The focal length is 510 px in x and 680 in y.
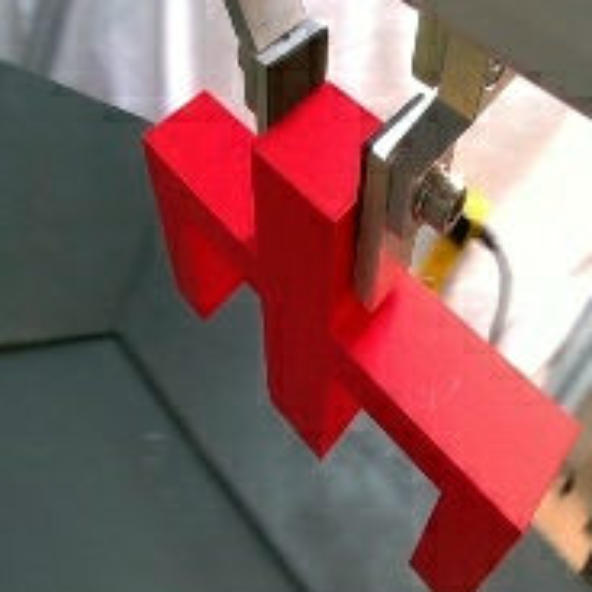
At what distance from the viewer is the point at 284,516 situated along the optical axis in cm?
51.0

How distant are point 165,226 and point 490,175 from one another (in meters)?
0.466

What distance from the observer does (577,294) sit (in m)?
0.544

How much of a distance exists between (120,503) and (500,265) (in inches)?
17.13

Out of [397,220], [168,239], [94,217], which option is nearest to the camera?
[397,220]

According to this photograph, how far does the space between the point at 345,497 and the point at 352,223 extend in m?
0.430

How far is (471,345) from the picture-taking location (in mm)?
141

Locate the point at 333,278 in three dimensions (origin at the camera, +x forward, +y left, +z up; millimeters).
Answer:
(129, -9, 3)

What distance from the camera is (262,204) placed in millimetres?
138

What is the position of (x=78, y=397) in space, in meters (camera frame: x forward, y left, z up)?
(0.490, 0.213, -0.075)

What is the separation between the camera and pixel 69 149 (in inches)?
21.13

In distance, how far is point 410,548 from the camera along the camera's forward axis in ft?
1.630

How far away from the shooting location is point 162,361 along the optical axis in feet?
1.899

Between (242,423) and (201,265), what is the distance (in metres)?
0.357

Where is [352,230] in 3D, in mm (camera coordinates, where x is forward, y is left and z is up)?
(126, -14, 12)

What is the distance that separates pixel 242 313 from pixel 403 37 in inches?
12.12

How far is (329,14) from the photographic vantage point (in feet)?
1.997

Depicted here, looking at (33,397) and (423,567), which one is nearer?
(423,567)

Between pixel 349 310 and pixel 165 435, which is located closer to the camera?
pixel 349 310

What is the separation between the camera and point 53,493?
39.7cm

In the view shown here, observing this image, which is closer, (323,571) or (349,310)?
(349,310)

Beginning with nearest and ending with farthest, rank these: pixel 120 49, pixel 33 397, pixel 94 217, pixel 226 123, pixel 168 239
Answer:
pixel 226 123
pixel 168 239
pixel 33 397
pixel 94 217
pixel 120 49

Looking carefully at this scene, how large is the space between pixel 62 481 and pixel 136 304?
8.78 inches
